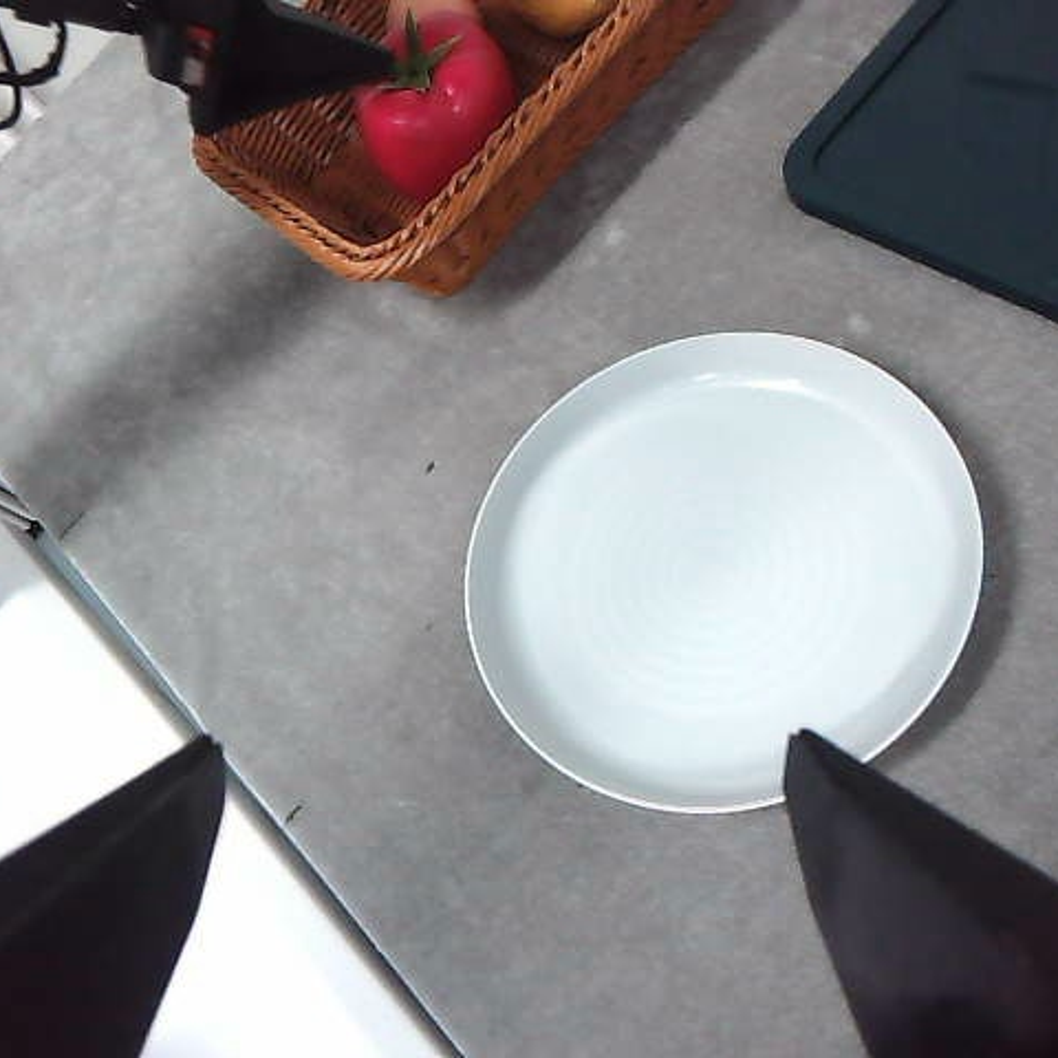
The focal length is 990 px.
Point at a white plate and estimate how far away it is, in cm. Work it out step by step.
Location: (724, 552)
Opposite edges: (485, 681), (960, 459)
Size in the image = √((960 - 485)² + (681 - 459)²) = 524 px
Physical size ≈ 18.3 cm
Distance = focal length × physical size / size in the image = 990 × 18.3 / 524 = 34.6 cm
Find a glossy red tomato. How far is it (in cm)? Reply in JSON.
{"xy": [426, 120], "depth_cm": 44.3}
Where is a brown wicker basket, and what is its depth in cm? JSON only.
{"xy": [294, 164], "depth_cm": 54.9}
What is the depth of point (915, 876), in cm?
9.0
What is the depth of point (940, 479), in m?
0.342
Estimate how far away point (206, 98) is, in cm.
39.6
